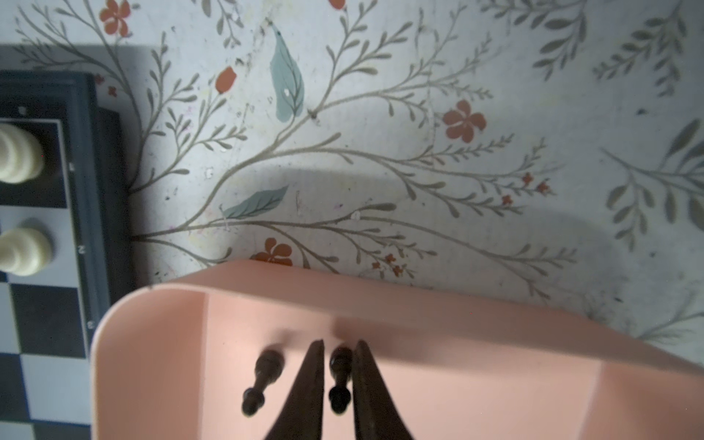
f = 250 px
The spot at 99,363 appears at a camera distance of 0.07 meters.
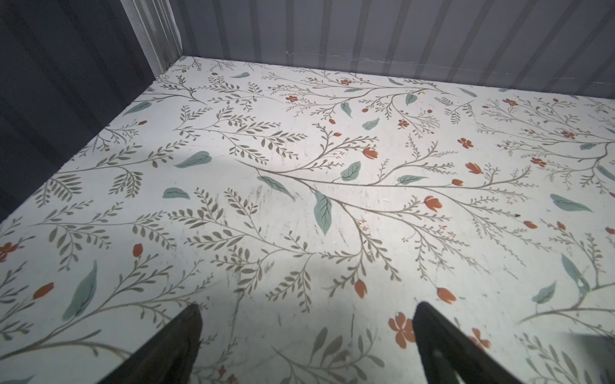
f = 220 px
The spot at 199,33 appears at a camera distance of 0.36 meters.
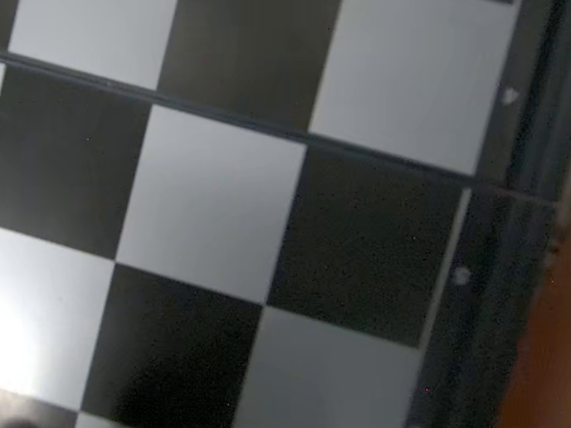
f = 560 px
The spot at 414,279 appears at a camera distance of 0.11 meters.
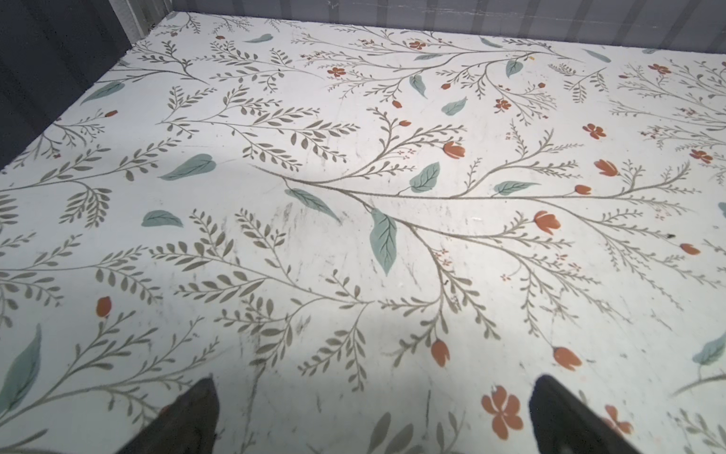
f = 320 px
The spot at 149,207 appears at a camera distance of 0.19 meters.
